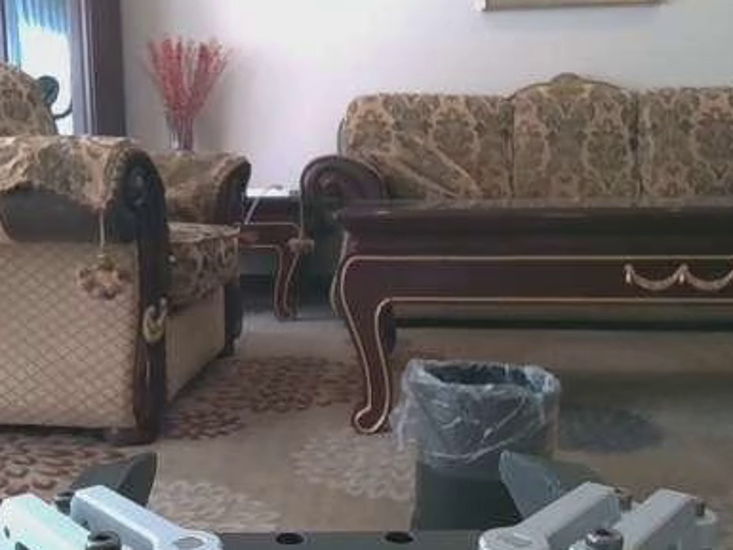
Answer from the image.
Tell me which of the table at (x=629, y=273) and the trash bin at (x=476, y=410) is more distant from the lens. The table
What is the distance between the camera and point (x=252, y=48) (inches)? 145.7 in
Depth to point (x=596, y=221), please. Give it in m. 1.618 m
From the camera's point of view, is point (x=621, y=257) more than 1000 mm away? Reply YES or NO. YES
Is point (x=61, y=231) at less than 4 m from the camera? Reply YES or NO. YES
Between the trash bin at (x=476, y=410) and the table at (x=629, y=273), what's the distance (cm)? 69.1 cm
